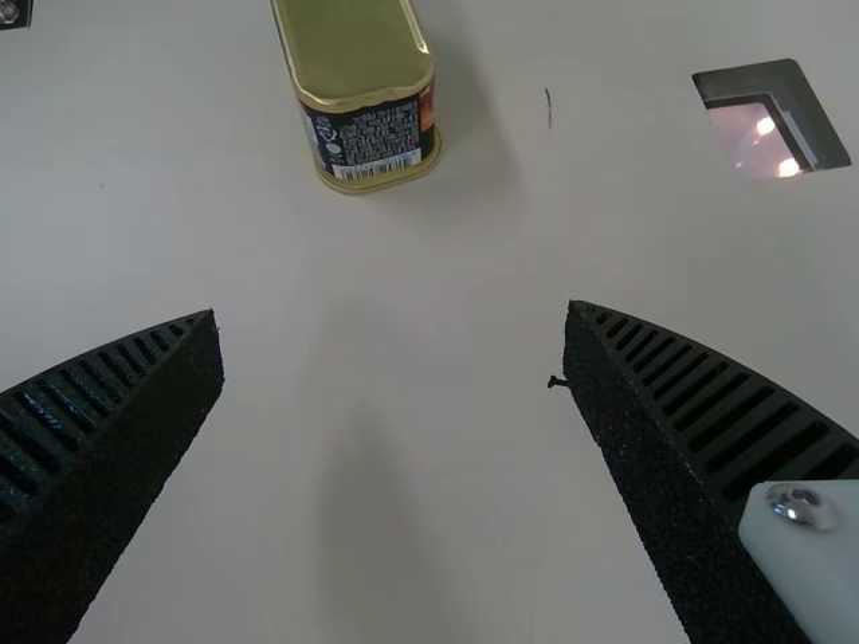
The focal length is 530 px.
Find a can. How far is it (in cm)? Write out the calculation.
Location: (363, 81)
Opposite edges: (299, 102), (433, 65)
Size in pixels = sqrt((433 - 299)**2 + (102 - 65)**2) = 139 px
True size ~ 5.0 cm
Distance = focal length * true size / size in pixels = 530 * 5.0 / 139 = 19.1 cm
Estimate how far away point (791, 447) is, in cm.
7.1
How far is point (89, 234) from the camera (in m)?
0.227
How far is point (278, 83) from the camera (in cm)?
25.5
